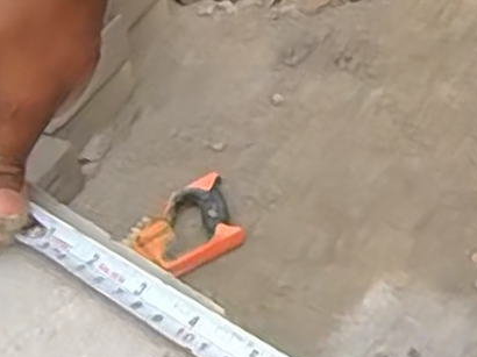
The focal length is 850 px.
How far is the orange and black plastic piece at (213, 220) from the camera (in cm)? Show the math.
Edge pixels: (126, 244), (223, 192)
True span ≈ 13.5 cm
Apparent span = √((223 - 126)² + (244 - 192)²) = 110 px
Distance from the camera = focal length · true span / apparent span = 850 · 13.5 / 110 = 104.3 cm
